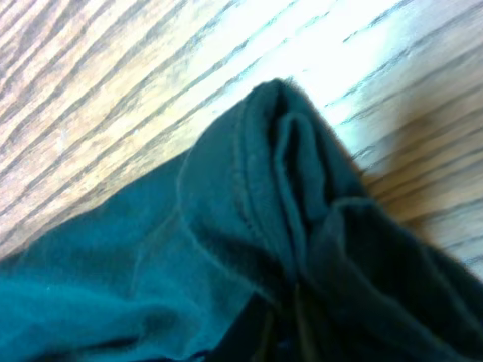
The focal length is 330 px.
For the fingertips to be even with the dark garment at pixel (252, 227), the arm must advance 0.9 centimeters.
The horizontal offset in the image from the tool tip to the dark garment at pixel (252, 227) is 0.9 centimeters left.
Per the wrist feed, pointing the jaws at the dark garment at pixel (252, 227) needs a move up.
